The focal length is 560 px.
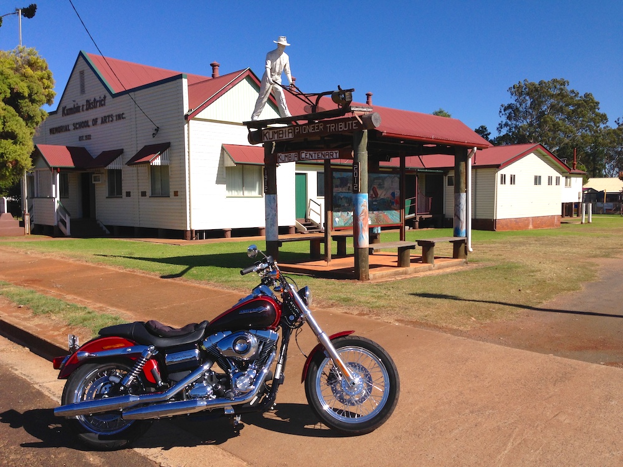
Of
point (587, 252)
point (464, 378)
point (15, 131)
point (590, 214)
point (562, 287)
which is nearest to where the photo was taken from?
point (464, 378)

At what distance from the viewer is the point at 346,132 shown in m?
10.8

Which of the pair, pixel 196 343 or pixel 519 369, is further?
pixel 519 369

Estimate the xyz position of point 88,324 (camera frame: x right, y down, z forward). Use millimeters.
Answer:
(-2976, 1208, 7418)

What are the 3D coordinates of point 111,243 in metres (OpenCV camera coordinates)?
(-7.18, 0.37, 19.97)

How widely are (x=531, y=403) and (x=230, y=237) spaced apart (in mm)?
18643

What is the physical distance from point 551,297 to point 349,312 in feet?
12.2

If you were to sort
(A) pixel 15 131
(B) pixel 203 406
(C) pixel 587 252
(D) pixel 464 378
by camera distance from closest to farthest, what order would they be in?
(B) pixel 203 406, (D) pixel 464 378, (C) pixel 587 252, (A) pixel 15 131

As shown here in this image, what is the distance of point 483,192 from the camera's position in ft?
96.3

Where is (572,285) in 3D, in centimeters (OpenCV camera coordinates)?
(496, 99, 1059)

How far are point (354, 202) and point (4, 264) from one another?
9.09m

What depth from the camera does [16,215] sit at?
115ft

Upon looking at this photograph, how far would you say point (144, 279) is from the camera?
11.1 m

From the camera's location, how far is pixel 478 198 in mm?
29609

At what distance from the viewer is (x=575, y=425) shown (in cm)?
425

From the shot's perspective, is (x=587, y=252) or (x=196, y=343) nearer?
(x=196, y=343)

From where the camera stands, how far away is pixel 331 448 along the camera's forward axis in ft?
13.4

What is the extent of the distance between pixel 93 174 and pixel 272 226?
1636cm

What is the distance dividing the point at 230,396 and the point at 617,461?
2.67 metres

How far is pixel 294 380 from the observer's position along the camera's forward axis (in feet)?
18.1

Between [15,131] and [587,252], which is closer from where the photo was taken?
[587,252]

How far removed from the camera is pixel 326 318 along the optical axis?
7664mm

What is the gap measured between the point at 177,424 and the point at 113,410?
0.73 metres
